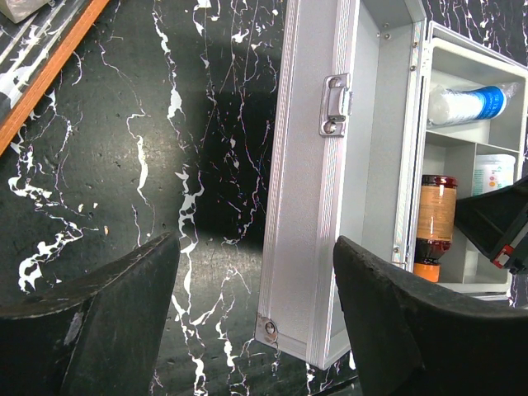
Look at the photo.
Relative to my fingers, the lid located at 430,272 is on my right.
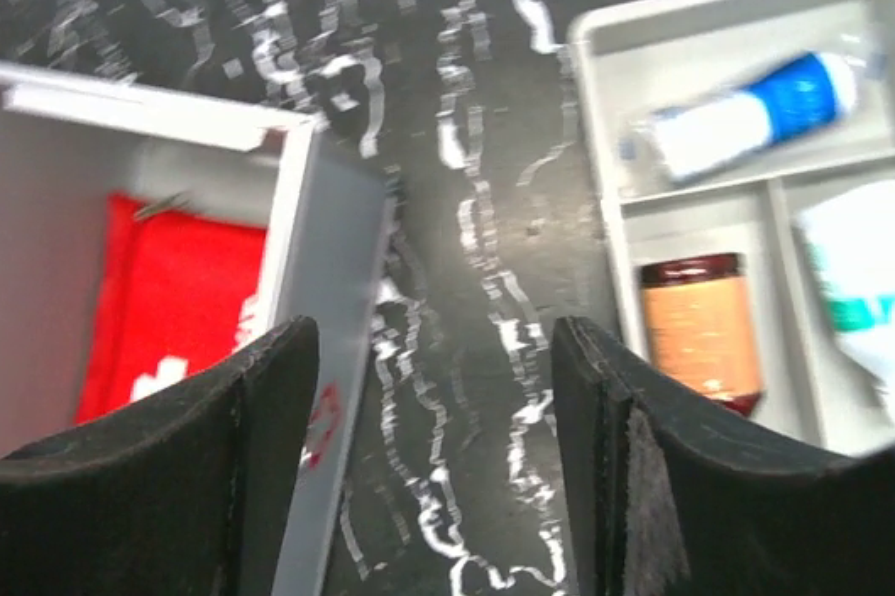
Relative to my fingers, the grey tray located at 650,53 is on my right.
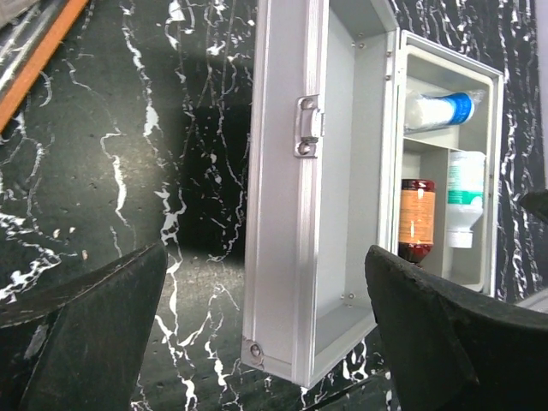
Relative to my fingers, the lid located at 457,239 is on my right.
